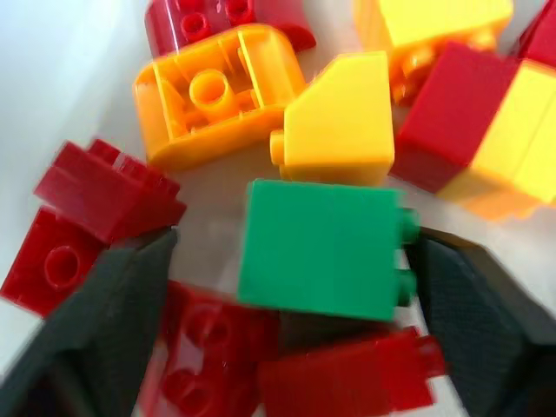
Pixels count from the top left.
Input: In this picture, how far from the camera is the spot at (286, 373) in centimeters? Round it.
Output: 8 centimetres
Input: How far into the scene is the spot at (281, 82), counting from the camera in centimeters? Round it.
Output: 10 centimetres
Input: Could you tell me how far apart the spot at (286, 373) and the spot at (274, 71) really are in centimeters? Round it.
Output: 8 centimetres
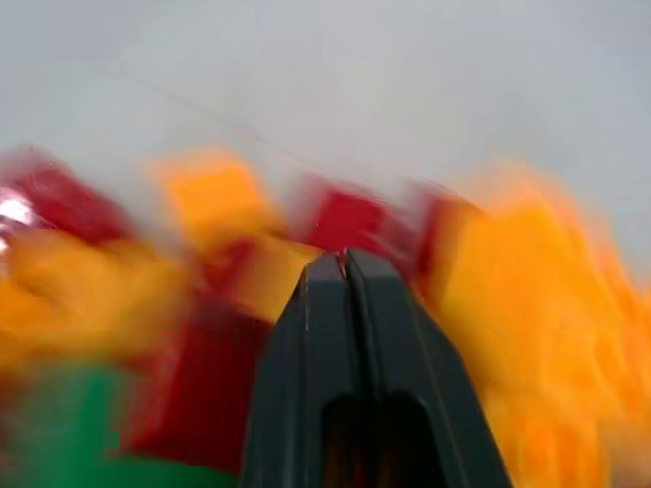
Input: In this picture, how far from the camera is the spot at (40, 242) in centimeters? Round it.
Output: 12 centimetres
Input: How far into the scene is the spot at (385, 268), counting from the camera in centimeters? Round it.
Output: 8 centimetres
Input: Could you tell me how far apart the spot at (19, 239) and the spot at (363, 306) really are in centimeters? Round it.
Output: 11 centimetres
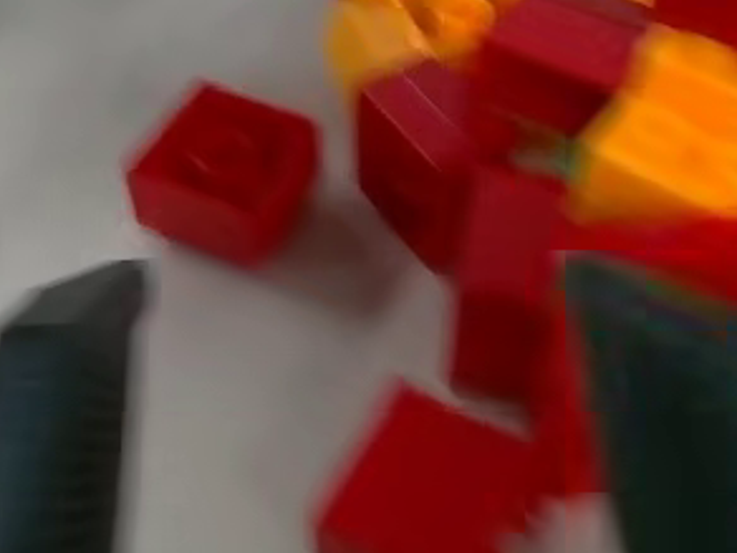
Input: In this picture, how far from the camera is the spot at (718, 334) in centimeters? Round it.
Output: 8 centimetres
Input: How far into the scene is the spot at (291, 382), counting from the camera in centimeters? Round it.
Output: 18 centimetres
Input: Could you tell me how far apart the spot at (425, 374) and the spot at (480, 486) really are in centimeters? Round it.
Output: 4 centimetres
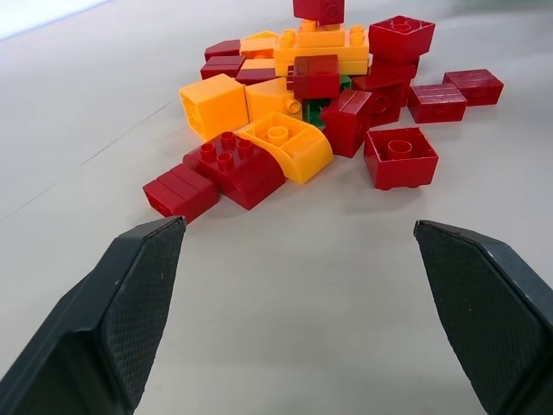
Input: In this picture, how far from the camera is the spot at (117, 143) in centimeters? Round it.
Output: 27 centimetres
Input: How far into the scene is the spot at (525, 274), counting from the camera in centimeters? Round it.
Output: 7 centimetres
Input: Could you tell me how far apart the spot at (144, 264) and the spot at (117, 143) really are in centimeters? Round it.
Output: 23 centimetres
